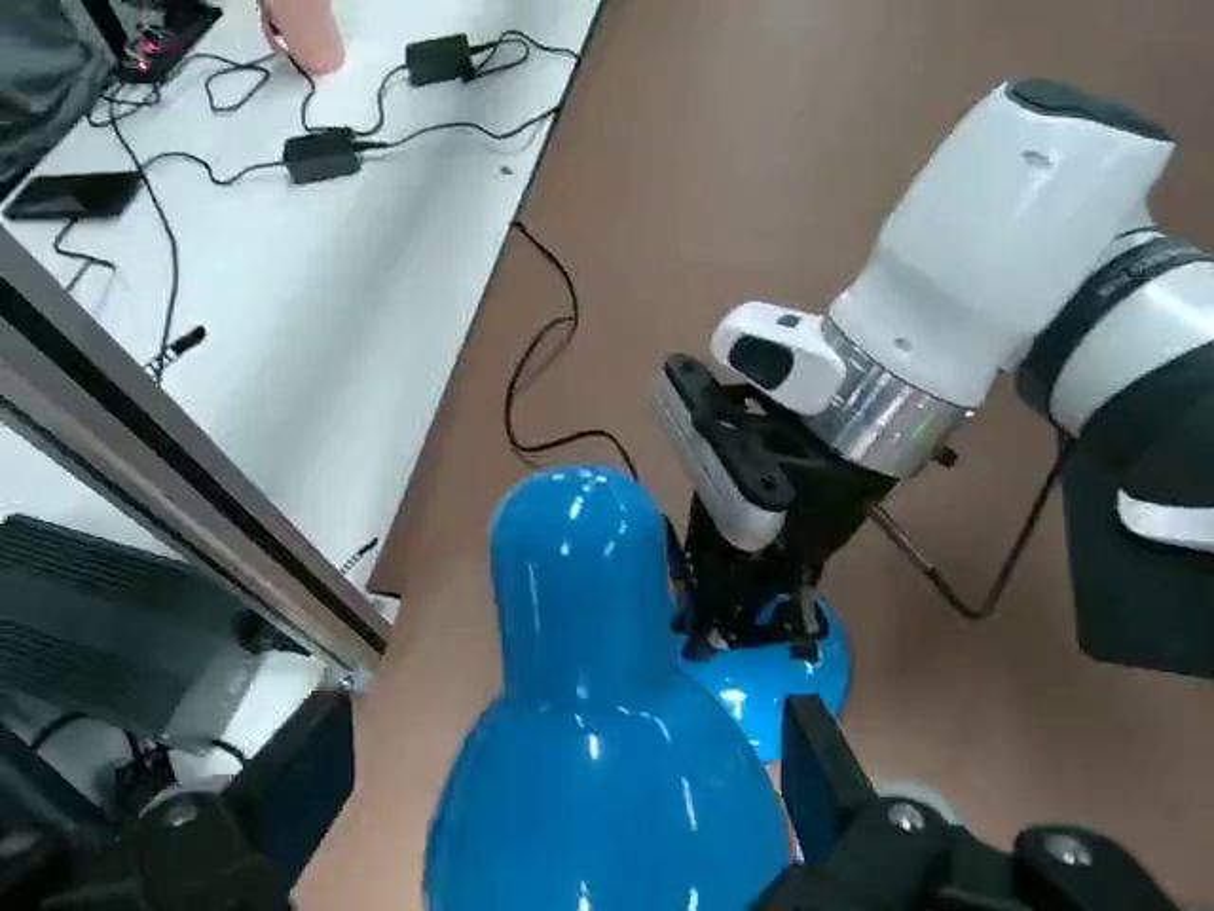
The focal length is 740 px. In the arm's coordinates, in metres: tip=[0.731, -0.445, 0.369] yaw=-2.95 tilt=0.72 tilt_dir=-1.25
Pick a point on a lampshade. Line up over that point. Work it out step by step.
Lampshade: at (607, 777)
Going straight down, the gripper lands at: (592, 740)
Gap right in the picture ~ 0.003 m
Gap up in the picture ~ -0.009 m
Picture right, in the arm's axes = (cos(yaw), sin(yaw)) = (cos(-2.95), sin(-2.95)) = (-0.982, -0.190)
Picture up, in the arm's axes = (-sin(yaw), cos(yaw)) = (0.190, -0.982)
Move = gap right * picture right + gap up * picture up = 0.003 * (-0.982, -0.190) + (-0.009) * (0.190, -0.982) = (-0.005, 0.008) m
Goal = tip + move = (0.731, -0.445) + (-0.005, 0.008) = (0.726, -0.437) m
Distance to move = sqrt((-0.005)**2 + 0.008**2) = 0.009 m
Already lined up (within 0.02 m)? 0.009 < 0.02, so yes
